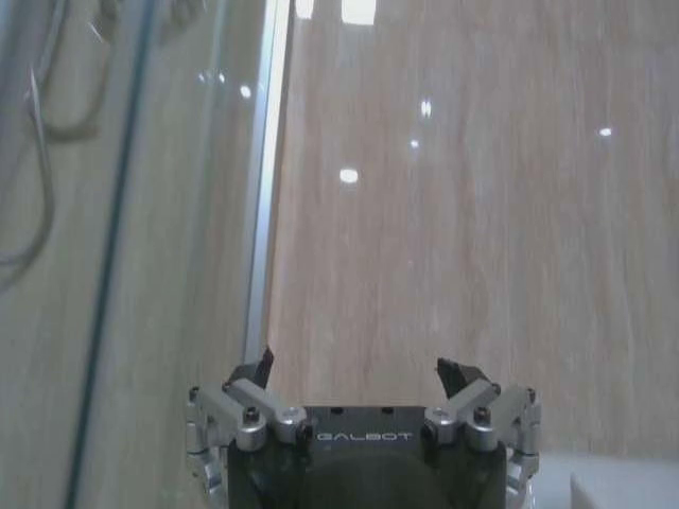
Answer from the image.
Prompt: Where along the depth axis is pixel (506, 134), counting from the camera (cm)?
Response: 51.0 centimetres.

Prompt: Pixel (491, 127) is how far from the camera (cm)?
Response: 51.3 centimetres.

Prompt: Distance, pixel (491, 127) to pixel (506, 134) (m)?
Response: 0.023 metres.

